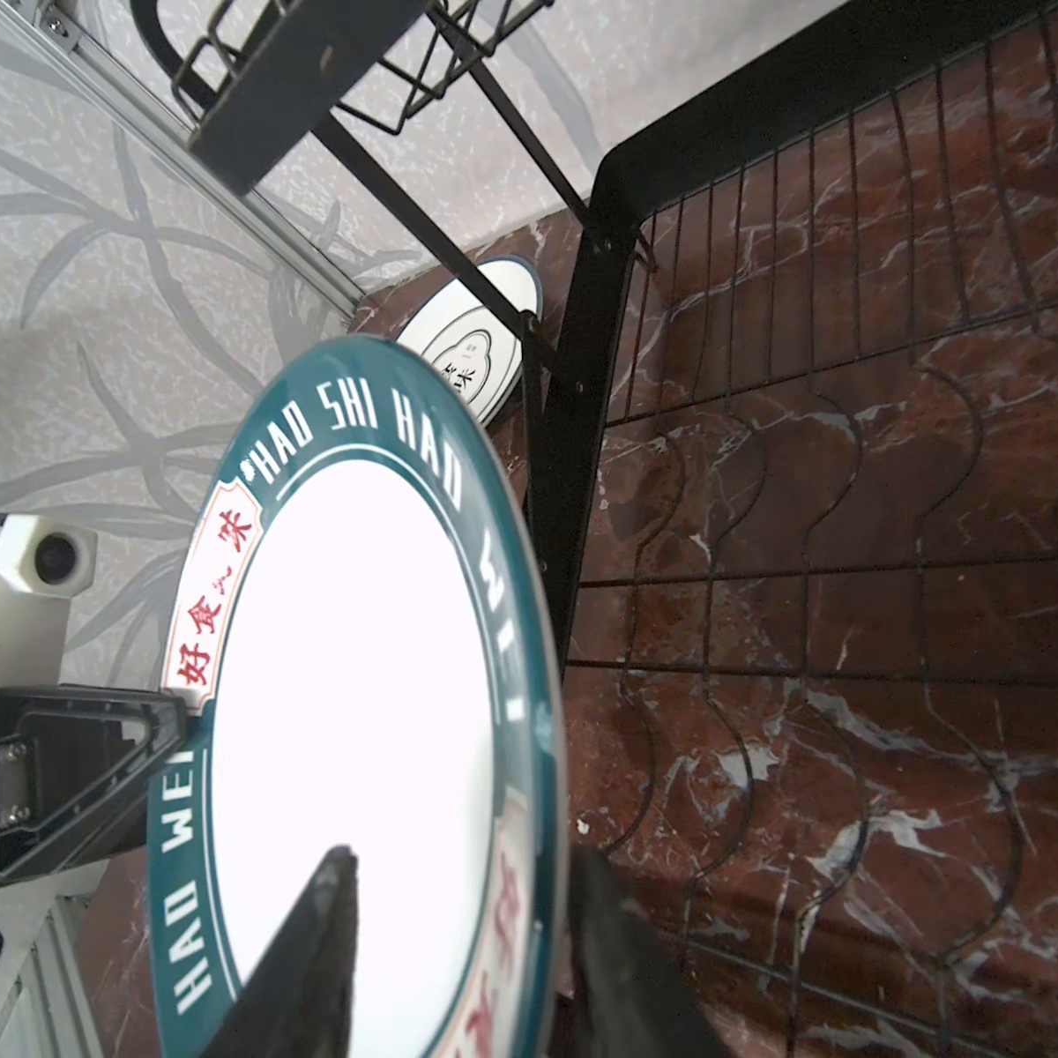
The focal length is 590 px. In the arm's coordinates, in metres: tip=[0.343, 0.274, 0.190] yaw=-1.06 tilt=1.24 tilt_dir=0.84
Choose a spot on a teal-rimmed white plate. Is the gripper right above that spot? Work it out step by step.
Teal-rimmed white plate: pixel (362, 666)
Where the gripper would land: (819, 950)
Offset right in the image ≈ -0.044 m
Offset up in the image ≈ 0.050 m
Image right, in the arm's axes = (cos(yaw), sin(yaw)) = (cos(-1.06), sin(-1.06)) = (0.489, -0.872)
Image up, in the arm's axes = (-sin(yaw), cos(yaw)) = (0.872, 0.489)
Move = offset right * image right + offset up * image up = -0.044 * (0.489, -0.872) + 0.050 * (0.872, 0.489) = (0.022, 0.063) m
Goal = tip + move = (0.343, 0.274) + (0.022, 0.063) = (0.365, 0.337) m
Length of the move = sqrt(0.022^2 + 0.063^2) = 0.067 m
Lined up (within 0.02 m)? 0.067 >= 0.02, so no
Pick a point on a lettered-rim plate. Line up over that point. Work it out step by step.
Lettered-rim plate: pixel (350, 402)
Where the gripper would land: (819, 950)
Offset right in the image ≈ -0.023 m
Offset up in the image ≈ 0.104 m
Image right, in the arm's axes = (cos(yaw), sin(yaw)) = (cos(-1.06), sin(-1.06)) = (0.489, -0.872)
Image up, in the arm's axes = (-sin(yaw), cos(yaw)) = (0.872, 0.489)
Move = offset right * image right + offset up * image up = -0.023 * (0.489, -0.872) + 0.104 * (0.872, 0.489) = (0.079, 0.071) m
Goal = tip + move = (0.343, 0.274) + (0.079, 0.071) = (0.422, 0.345) m
Length of the move = sqrt(0.079^2 + 0.071^2) = 0.106 m
Lined up before the move (within 0.02 m)? 0.106 >= 0.02, so no
